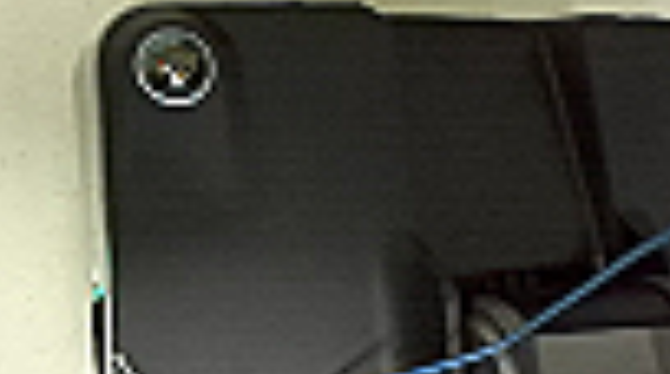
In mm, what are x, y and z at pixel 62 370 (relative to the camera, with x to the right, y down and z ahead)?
(-290, 197, 643)

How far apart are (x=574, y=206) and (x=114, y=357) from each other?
0.404 m

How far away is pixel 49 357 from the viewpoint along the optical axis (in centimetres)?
64.2

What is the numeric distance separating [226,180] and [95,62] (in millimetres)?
120

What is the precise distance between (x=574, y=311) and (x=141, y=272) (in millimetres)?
297

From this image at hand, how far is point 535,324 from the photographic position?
0.374 m

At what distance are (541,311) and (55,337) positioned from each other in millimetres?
509

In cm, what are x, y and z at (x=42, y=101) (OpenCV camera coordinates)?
(-31.7, -9.3, 66.6)

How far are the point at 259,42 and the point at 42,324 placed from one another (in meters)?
0.407

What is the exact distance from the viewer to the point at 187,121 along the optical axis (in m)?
0.431

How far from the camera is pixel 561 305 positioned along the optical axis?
37.7 cm

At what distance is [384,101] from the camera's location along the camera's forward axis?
1.536 feet

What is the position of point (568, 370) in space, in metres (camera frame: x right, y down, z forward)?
(0.139, 0.109, 0.345)

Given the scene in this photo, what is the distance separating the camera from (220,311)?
414 millimetres

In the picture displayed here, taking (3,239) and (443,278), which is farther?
(3,239)

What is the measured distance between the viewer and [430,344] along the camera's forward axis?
41.8 cm

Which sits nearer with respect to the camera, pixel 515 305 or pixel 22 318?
pixel 515 305

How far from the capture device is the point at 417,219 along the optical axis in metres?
0.452

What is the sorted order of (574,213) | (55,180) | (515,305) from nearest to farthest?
(515,305)
(574,213)
(55,180)

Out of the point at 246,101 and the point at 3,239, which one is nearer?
the point at 246,101

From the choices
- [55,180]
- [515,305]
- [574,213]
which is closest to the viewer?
[515,305]

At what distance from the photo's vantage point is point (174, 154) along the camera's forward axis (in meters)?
0.426

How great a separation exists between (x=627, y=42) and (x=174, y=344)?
47.8 centimetres
